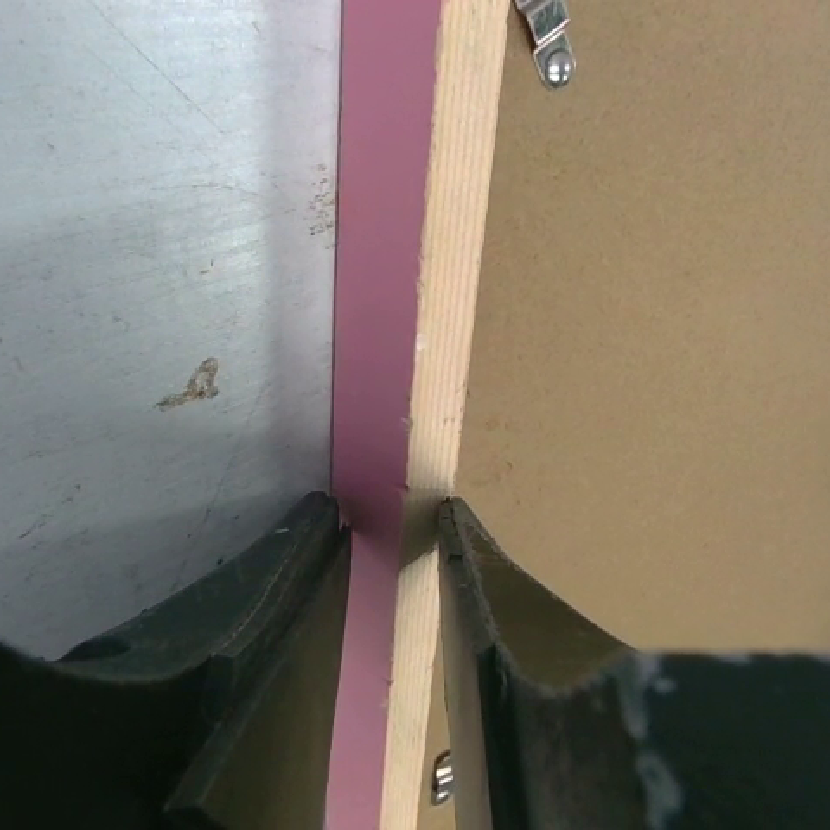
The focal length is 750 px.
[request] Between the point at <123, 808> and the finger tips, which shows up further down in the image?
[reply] the point at <123, 808>
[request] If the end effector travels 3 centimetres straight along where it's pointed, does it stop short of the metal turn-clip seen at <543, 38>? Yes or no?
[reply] yes
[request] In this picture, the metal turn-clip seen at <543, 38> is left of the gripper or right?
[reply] right
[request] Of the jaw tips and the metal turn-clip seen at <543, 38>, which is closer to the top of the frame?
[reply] the metal turn-clip seen at <543, 38>
